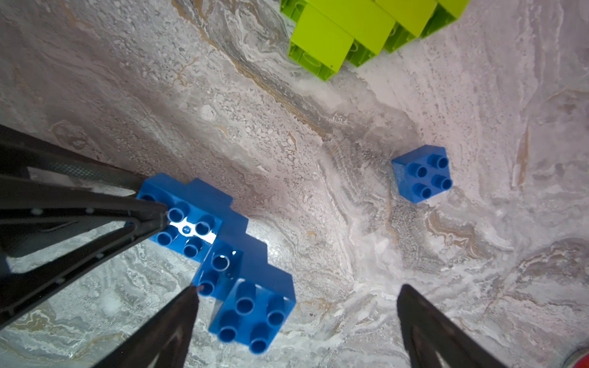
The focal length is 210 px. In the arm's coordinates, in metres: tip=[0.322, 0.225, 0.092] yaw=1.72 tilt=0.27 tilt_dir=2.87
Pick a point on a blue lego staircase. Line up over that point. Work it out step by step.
Blue lego staircase: at (242, 254)
Where the gripper would land: (294, 286)
Gap right in the image ≈ -0.026 m
Gap up in the image ≈ 0.010 m
Image right, in the arm's axes = (cos(yaw), sin(yaw)) = (cos(1.72), sin(1.72)) = (-0.149, 0.989)
Image up, in the arm's axes = (-sin(yaw), cos(yaw)) = (-0.989, -0.149)
Move = gap right × image right + gap up × image up = -0.026 × (-0.149, 0.989) + 0.010 × (-0.989, -0.149) = (-0.006, -0.027) m
Goal = tip + move = (0.322, 0.225) + (-0.006, -0.027) = (0.316, 0.198) m
Distance to move = √((-0.006)² + (-0.027)²) = 0.028 m
Already lined up (within 0.02 m)? 0.028 ≥ 0.02, so no
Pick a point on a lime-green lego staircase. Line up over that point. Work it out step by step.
Lime-green lego staircase: at (350, 28)
Where the gripper would land: (294, 286)
Gap right in the image ≈ 0.034 m
Gap up in the image ≈ 0.121 m
Image right, in the arm's axes = (cos(yaw), sin(yaw)) = (cos(1.72), sin(1.72)) = (-0.149, 0.989)
Image up, in the arm's axes = (-sin(yaw), cos(yaw)) = (-0.989, -0.149)
Move = gap right × image right + gap up × image up = 0.034 × (-0.149, 0.989) + 0.121 × (-0.989, -0.149) = (-0.125, 0.016) m
Goal = tip + move = (0.322, 0.225) + (-0.125, 0.016) = (0.197, 0.241) m
Distance to move = √((-0.125)² + 0.016²) = 0.126 m
Already lined up (within 0.02 m)? 0.126 ≥ 0.02, so no
